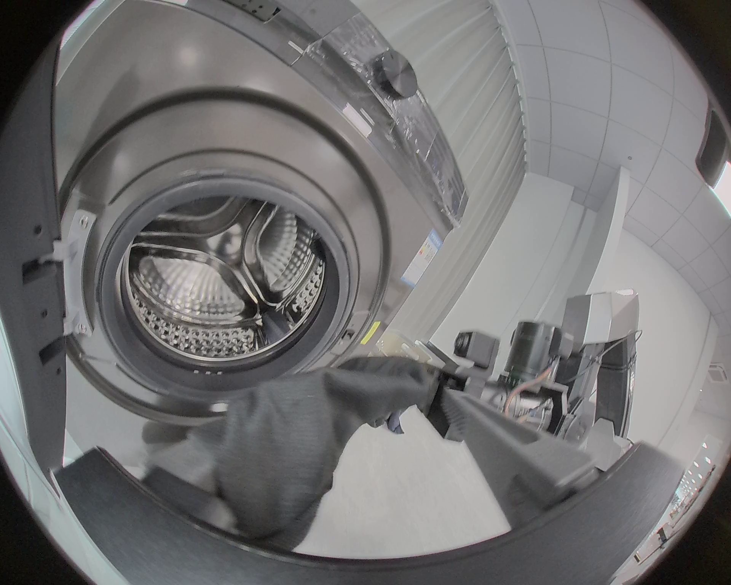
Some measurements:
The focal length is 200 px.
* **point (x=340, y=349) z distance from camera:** 14 inches.
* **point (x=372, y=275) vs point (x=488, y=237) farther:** Point (x=488, y=237).
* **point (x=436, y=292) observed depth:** 71 inches.
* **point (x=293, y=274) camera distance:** 22 inches.
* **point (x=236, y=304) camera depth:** 19 inches.
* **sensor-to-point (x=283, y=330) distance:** 18 inches.
